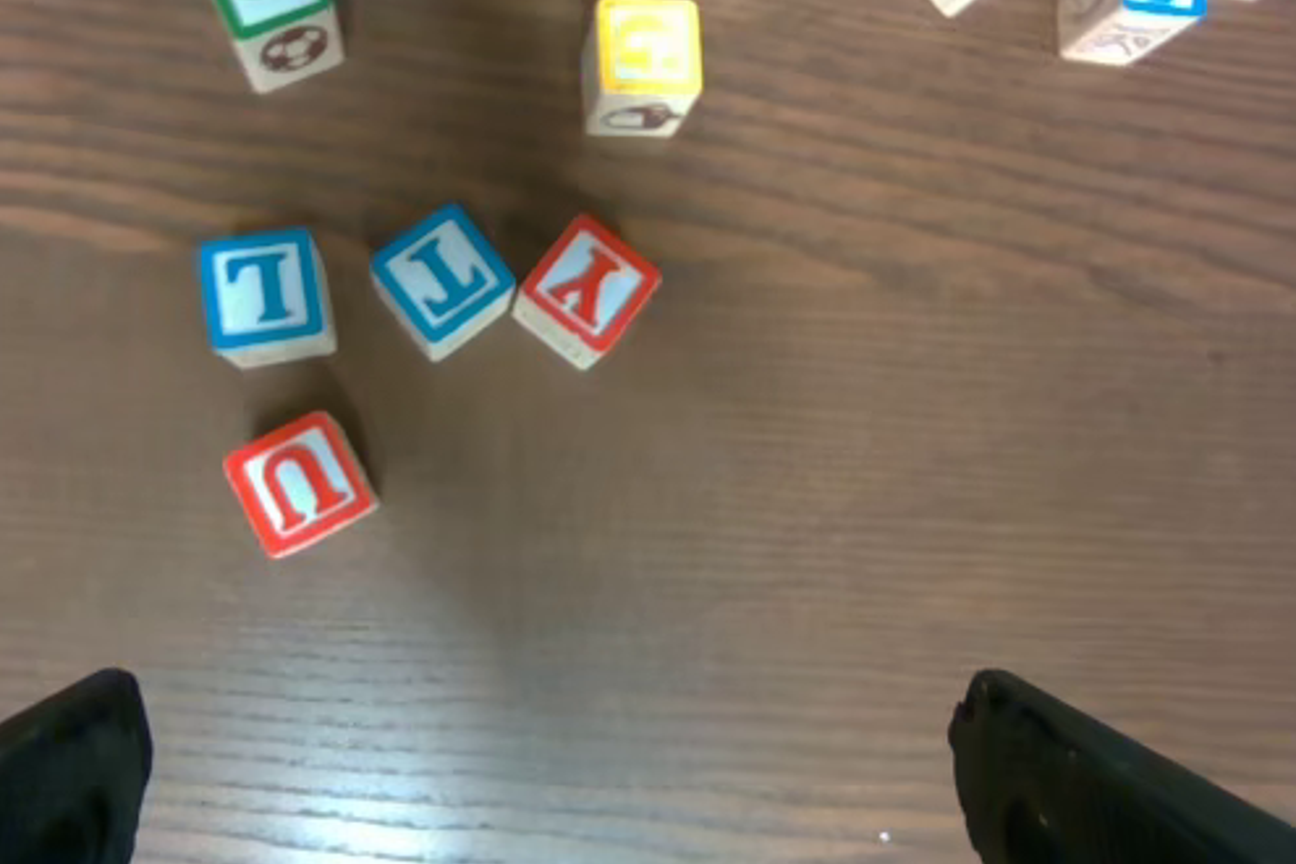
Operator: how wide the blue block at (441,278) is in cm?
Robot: Roughly 3.3 centimetres
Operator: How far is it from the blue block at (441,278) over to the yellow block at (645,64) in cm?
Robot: Roughly 8.8 centimetres
